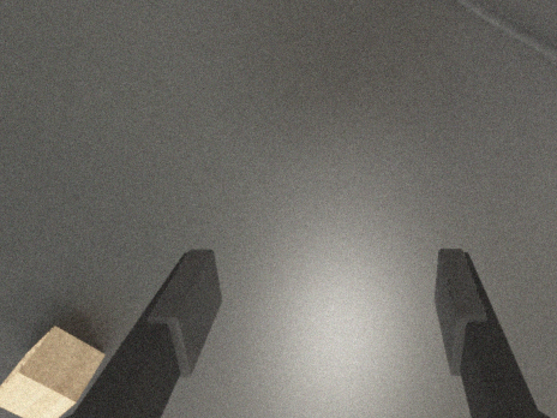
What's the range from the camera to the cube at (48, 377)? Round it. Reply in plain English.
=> By my estimate, the cube at (48, 377) is 25 centimetres from the camera.
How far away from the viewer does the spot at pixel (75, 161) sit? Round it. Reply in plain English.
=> The camera sees the spot at pixel (75, 161) at a depth of 21 centimetres.
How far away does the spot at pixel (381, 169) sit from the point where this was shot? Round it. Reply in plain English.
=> From the viewpoint of this photo, the spot at pixel (381, 169) is 19 centimetres away.
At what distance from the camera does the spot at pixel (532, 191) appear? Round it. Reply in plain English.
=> Measured from the camera, the spot at pixel (532, 191) is 18 centimetres away.
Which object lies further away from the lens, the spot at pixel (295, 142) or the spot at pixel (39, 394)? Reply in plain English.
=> From the camera's viewpoint, the farther of the spot at pixel (295, 142) and the spot at pixel (39, 394) is the spot at pixel (39, 394).
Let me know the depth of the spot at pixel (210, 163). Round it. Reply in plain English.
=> The z-distance from the camera to the spot at pixel (210, 163) is 20 centimetres.
